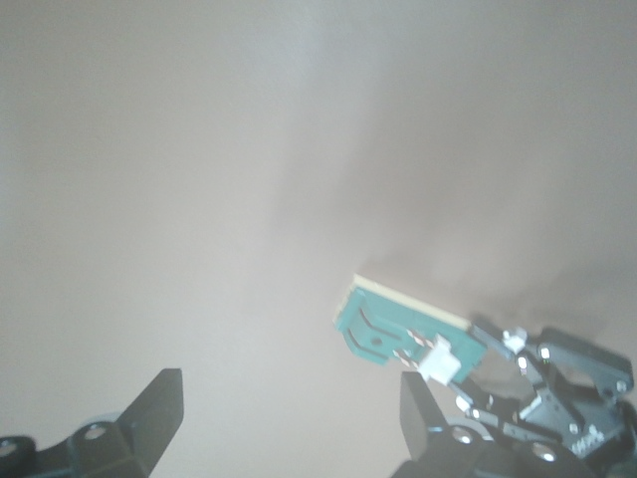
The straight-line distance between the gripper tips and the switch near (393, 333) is 14.3cm.
